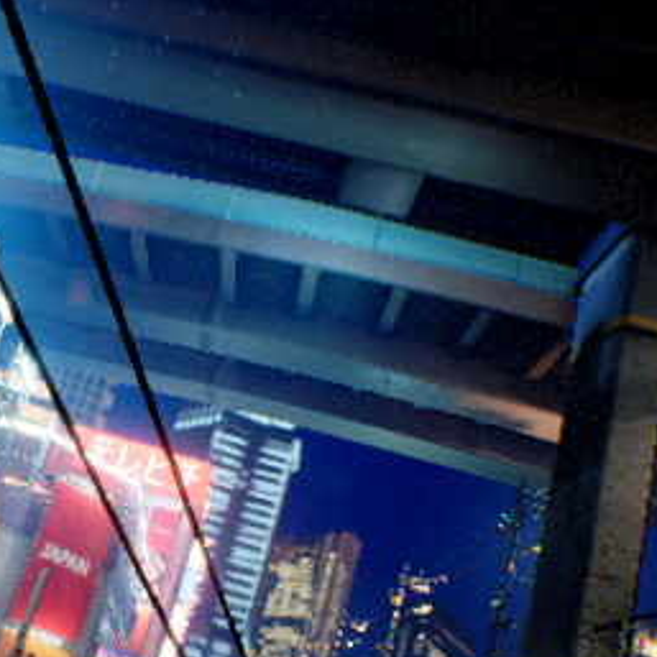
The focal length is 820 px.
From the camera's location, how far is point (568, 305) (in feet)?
104

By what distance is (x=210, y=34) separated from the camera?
912 inches

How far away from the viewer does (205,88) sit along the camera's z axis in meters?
24.0

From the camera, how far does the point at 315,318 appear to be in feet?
111

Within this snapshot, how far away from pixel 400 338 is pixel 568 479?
36.0 feet

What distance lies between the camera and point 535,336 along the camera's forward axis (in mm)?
32293

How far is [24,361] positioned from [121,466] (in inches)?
2305

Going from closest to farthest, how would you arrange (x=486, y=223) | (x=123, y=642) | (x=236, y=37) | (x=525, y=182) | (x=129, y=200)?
(x=236, y=37) < (x=525, y=182) < (x=486, y=223) < (x=129, y=200) < (x=123, y=642)

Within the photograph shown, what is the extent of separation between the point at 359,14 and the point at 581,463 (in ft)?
43.1

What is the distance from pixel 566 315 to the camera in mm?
31377

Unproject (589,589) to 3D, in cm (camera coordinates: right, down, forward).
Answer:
(632, 665, 2139)

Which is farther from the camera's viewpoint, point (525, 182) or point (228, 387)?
point (228, 387)

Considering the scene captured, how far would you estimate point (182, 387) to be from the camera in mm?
38456

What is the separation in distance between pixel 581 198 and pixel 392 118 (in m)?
5.65

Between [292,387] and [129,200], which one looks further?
[292,387]

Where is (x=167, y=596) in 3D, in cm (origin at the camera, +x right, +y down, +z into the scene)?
(-1440, 2429, 7004)

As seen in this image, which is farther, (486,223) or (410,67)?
(486,223)

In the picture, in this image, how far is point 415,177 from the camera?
27693 millimetres

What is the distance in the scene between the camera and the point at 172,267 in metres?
32.9

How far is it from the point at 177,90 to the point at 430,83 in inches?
266

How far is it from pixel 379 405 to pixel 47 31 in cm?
2153

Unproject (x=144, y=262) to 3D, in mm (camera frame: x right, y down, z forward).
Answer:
(-7345, -2497, 32388)

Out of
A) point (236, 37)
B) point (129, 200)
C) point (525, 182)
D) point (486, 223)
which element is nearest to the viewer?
point (236, 37)
